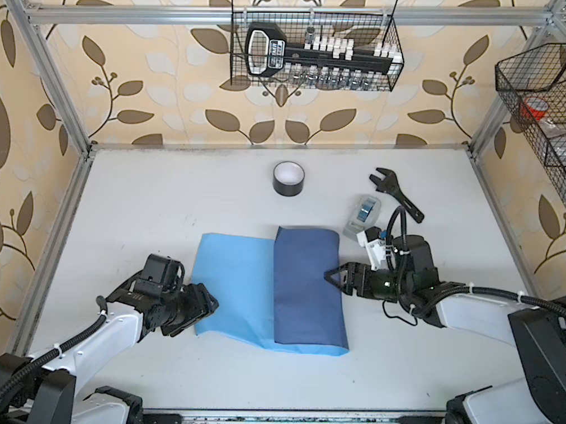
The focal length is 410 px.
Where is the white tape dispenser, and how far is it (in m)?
(366, 211), 1.021 m
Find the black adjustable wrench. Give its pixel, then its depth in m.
(387, 181), 1.131 m
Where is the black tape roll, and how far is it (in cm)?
(288, 176), 114.6 cm
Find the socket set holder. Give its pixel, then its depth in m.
(316, 62), 0.872 m
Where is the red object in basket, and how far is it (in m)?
(533, 109), 0.814 m
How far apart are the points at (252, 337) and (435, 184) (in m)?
0.663
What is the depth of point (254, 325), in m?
0.887
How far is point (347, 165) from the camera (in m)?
1.184
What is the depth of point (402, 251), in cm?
73.0
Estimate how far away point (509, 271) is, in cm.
98.0
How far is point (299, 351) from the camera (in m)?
0.861
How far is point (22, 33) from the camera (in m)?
0.954
